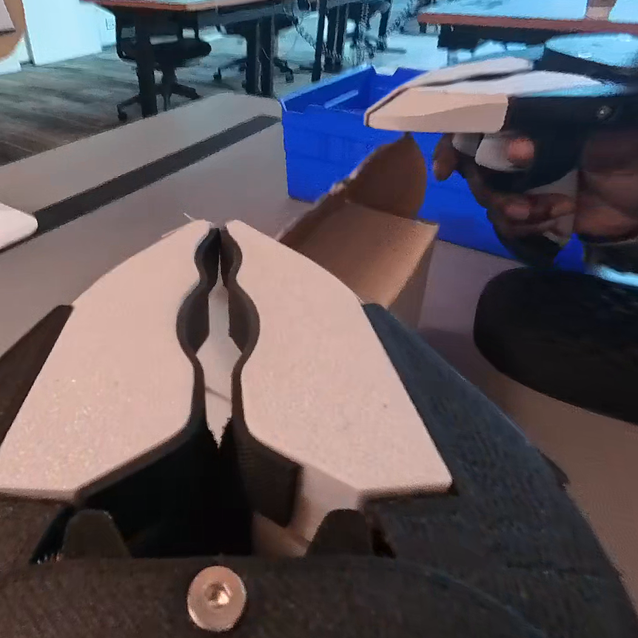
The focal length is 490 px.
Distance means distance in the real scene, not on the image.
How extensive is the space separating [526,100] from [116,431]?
21.3 cm

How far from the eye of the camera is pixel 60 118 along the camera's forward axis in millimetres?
2907

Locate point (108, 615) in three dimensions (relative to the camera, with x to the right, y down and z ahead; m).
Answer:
(-0.021, 0.029, 0.049)

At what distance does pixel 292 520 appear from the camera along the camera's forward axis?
0.078 m

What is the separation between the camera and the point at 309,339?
90mm

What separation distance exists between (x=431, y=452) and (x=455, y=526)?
10mm

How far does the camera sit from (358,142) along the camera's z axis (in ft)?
1.424

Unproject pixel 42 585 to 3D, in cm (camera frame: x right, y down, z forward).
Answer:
(-2.9, 2.7, 4.9)

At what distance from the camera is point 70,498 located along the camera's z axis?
0.061 metres

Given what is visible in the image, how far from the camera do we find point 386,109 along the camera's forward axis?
0.224m

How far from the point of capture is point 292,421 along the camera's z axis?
0.075m

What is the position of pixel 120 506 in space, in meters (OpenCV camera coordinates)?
(-0.027, 0.025, 0.065)

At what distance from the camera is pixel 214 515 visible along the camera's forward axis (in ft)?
0.756

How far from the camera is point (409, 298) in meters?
0.238
